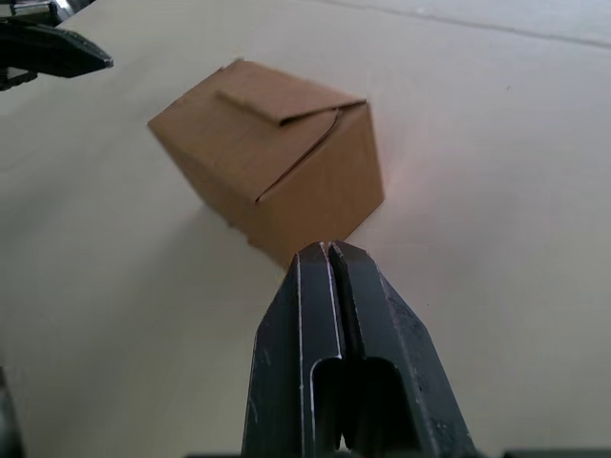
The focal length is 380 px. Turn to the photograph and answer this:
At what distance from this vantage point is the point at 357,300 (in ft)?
0.220

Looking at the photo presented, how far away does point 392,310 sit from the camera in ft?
0.219

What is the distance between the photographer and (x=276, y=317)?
6.7 cm

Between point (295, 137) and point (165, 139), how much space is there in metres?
0.082

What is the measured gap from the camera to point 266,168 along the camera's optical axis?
0.160 meters

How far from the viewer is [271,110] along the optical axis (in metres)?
0.178

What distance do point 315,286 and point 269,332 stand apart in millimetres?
12

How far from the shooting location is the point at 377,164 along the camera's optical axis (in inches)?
7.60

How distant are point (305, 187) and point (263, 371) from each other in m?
0.113

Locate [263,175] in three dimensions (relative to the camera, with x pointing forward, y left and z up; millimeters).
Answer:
(159, 18, 22)

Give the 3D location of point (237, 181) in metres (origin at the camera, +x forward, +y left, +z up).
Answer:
(0.162, 0.029, 0.019)

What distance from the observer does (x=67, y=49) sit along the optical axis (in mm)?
244

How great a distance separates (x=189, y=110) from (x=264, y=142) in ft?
0.223

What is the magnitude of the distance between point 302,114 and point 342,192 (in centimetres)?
4.2

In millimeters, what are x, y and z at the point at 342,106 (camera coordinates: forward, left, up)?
(168, -16, 54)

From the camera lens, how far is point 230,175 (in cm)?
16.6

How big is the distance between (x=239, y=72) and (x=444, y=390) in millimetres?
206

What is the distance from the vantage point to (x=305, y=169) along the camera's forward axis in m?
0.159
